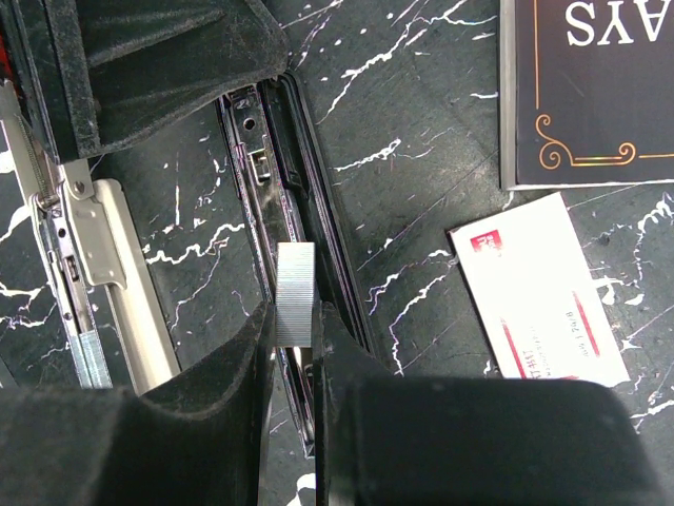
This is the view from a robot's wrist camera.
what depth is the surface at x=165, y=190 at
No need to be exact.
20 cm.

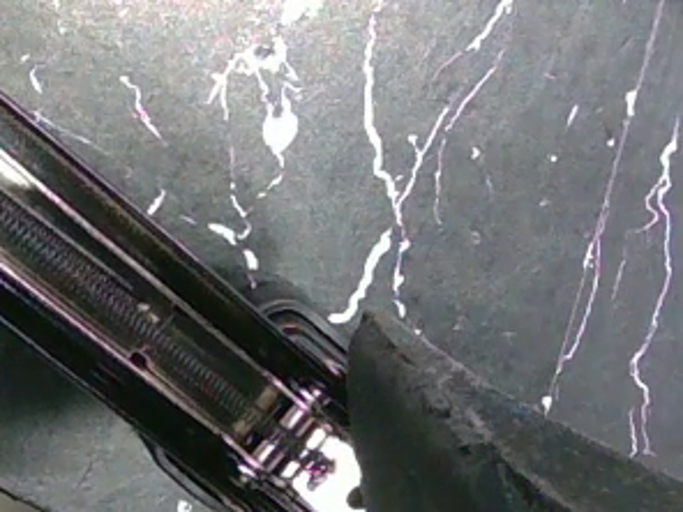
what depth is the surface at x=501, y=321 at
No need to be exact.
19 cm.

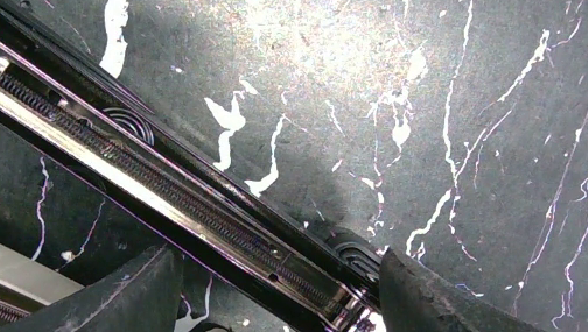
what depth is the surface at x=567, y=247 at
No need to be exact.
19 cm.

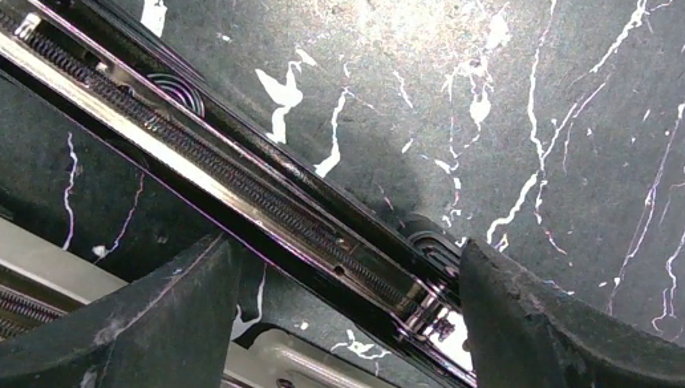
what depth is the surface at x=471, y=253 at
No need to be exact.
13 cm.

